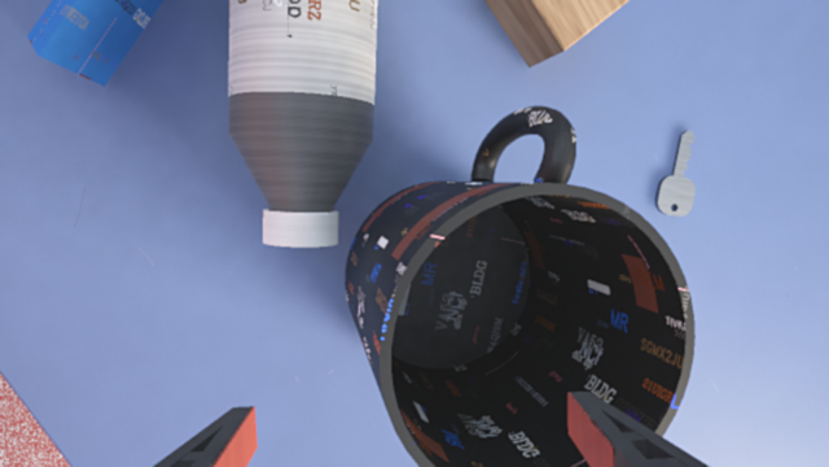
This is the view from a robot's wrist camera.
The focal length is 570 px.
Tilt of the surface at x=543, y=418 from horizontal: 90°
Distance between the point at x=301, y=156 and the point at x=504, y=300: 12.5 centimeters
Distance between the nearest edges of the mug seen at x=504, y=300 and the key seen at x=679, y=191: 7.2 centimeters
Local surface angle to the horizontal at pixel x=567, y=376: 90°
